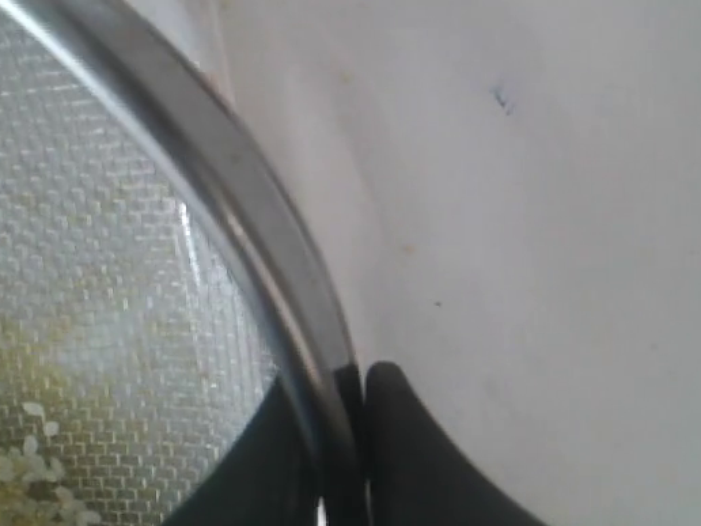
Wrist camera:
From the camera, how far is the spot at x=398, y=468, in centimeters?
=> 8.6 centimeters.
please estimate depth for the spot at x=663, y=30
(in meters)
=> 0.125 meters.
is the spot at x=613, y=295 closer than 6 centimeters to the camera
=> No.
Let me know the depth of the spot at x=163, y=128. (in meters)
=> 0.079 meters.
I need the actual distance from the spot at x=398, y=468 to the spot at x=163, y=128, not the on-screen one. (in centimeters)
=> 5.1 centimeters.
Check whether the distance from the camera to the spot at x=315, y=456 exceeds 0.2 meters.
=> No.
